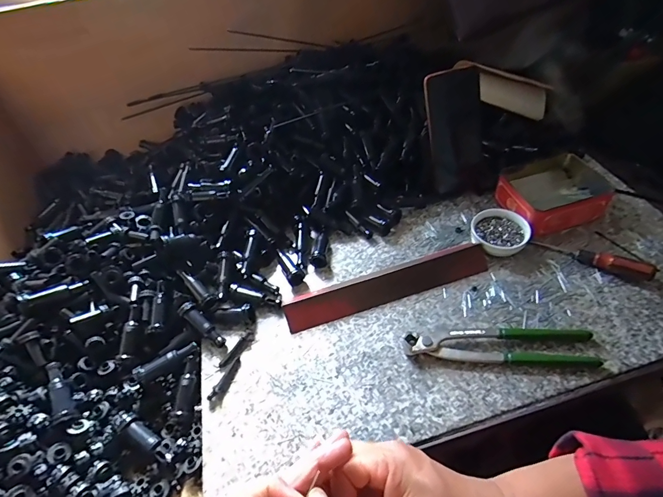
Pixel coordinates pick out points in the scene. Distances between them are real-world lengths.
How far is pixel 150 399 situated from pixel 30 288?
0.197 m

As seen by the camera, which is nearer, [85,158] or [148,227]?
[148,227]

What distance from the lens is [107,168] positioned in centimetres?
68.4

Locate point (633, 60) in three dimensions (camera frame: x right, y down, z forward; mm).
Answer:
(509, -316, 603)

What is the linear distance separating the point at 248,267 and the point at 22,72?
487mm

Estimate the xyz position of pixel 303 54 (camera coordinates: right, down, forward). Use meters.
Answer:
(-0.045, -0.320, 0.621)

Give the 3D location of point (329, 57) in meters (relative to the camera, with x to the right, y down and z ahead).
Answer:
(-0.003, -0.318, 0.625)

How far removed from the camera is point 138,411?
0.413m

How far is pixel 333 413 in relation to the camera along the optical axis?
381mm

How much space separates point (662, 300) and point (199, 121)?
68.6cm

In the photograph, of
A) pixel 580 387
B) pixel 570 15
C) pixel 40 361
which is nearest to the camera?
pixel 580 387

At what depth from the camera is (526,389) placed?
1.215 feet

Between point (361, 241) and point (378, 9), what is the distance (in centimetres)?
43.7

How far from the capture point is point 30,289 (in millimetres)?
455

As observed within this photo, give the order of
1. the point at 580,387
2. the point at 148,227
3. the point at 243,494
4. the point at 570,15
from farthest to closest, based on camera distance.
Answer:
1. the point at 570,15
2. the point at 148,227
3. the point at 580,387
4. the point at 243,494

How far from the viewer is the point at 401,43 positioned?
0.678 metres

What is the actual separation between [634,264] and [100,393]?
628 millimetres

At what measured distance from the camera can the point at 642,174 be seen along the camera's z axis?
0.572 meters

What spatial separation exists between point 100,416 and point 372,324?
310 mm

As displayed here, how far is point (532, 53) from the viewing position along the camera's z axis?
0.689 metres

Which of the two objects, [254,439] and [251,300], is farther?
[251,300]

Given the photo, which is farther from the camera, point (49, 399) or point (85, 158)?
point (85, 158)

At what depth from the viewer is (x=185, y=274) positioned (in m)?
0.487
